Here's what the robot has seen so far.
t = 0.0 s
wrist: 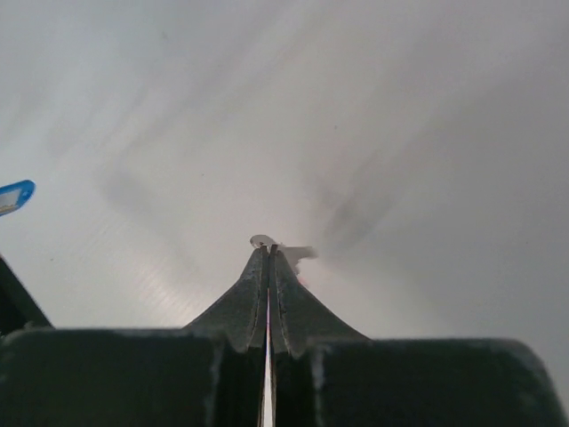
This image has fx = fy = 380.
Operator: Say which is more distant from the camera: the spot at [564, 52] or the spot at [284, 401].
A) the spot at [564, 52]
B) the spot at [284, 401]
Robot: A
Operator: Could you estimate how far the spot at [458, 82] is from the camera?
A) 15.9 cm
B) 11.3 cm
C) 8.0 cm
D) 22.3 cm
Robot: D
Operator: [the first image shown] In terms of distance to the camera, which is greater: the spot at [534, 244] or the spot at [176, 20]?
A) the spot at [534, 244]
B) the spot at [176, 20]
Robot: B
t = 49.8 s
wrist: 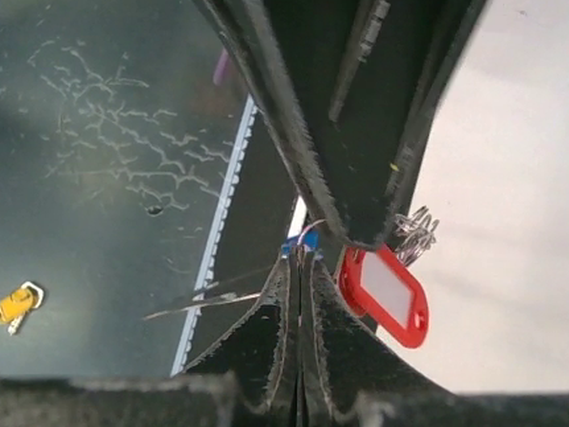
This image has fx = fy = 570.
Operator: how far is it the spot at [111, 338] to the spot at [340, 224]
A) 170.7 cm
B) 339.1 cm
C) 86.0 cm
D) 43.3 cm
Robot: D
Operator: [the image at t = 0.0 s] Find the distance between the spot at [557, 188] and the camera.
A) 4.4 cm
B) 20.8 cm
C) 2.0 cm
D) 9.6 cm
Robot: B
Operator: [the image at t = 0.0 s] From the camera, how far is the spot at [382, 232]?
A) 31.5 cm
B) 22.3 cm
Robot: B
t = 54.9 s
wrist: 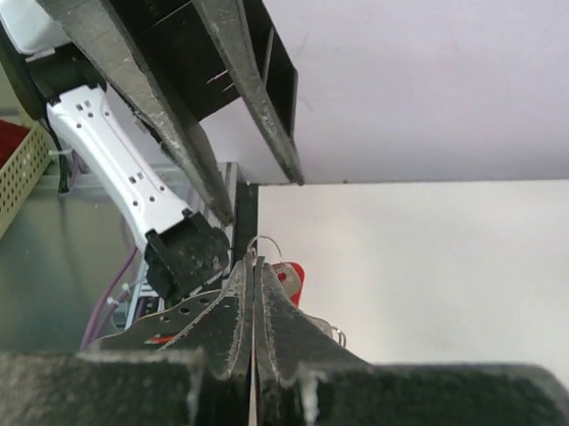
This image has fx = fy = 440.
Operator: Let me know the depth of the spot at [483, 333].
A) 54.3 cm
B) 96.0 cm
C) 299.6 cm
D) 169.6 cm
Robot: A
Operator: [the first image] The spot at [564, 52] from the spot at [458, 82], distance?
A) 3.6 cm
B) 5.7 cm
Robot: B
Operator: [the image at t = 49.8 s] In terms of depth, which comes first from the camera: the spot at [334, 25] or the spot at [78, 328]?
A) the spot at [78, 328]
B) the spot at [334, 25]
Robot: B
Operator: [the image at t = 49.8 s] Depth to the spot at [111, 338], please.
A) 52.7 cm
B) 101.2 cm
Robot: A
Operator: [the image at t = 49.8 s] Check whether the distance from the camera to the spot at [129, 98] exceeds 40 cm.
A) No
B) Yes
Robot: B
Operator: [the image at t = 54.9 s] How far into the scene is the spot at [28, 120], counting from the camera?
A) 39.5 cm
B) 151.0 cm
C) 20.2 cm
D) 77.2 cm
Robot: D
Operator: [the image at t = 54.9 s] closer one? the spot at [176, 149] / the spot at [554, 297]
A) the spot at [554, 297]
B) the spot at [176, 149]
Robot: B
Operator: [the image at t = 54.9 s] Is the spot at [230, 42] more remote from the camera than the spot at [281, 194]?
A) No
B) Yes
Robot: A
